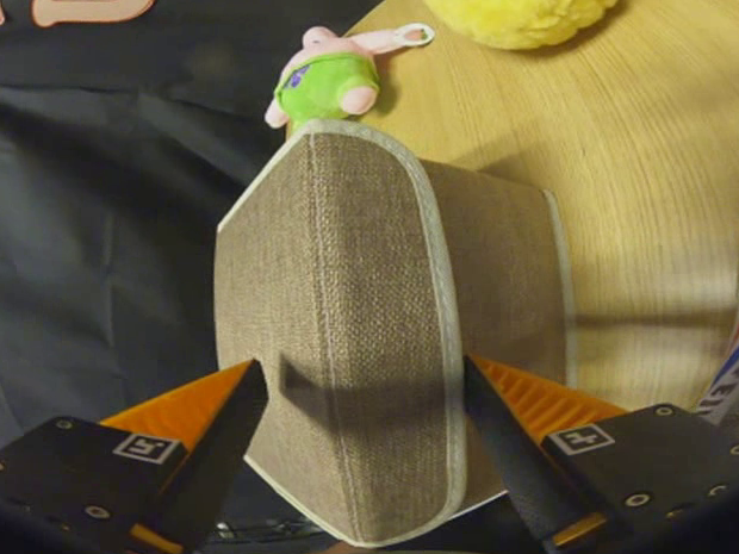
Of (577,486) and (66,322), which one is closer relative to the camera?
(577,486)

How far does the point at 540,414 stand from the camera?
0.315 ft

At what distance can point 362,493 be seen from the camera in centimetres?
10.6

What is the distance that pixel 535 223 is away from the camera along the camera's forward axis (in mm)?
179

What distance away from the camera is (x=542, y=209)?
0.611 ft

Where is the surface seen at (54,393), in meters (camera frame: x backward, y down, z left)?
(-0.536, 0.255, 0.625)

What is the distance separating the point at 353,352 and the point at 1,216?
0.796 metres

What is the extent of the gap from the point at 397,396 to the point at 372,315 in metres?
0.027

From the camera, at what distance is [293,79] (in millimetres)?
327

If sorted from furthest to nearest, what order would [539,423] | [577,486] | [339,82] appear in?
[339,82]
[539,423]
[577,486]

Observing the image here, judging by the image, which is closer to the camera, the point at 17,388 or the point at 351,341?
the point at 351,341

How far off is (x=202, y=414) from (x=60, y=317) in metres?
0.701

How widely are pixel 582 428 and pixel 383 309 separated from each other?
0.071 meters

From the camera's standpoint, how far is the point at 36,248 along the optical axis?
1.664 feet

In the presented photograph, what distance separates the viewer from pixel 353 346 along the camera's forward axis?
110 millimetres

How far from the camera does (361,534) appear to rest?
10.5 cm

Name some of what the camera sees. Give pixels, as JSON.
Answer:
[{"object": "storage box lid", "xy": [348, 313]}, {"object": "table", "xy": [633, 122]}]

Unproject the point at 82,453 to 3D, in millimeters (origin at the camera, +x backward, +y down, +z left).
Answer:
(-63, 45, 66)
